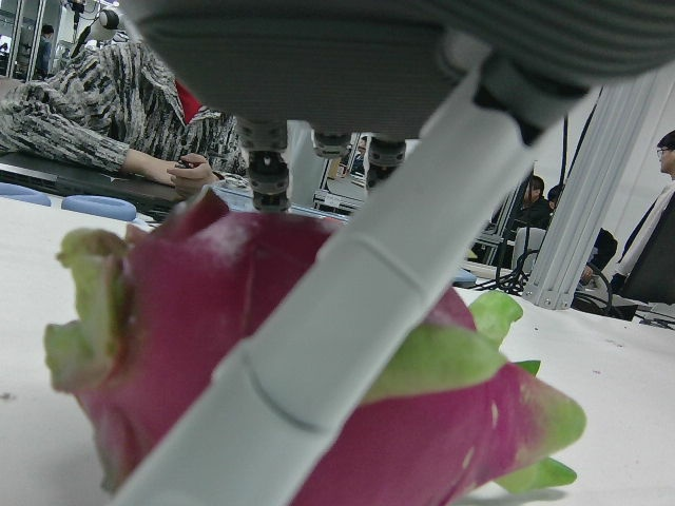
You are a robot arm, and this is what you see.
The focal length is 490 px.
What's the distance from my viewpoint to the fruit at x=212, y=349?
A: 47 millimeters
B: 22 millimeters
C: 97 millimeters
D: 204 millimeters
C: 97 millimeters
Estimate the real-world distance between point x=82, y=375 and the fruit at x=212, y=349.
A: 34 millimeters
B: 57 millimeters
A: 34 millimeters
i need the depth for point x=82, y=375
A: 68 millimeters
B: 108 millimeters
B: 108 millimeters
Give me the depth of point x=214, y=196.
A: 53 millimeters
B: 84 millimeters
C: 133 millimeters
C: 133 millimeters
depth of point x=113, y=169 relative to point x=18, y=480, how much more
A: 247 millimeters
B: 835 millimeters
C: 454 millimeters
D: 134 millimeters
B: 835 millimeters
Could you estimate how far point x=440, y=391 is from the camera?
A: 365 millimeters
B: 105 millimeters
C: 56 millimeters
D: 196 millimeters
B: 105 millimeters
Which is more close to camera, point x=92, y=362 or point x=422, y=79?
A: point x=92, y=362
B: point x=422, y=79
B: point x=422, y=79
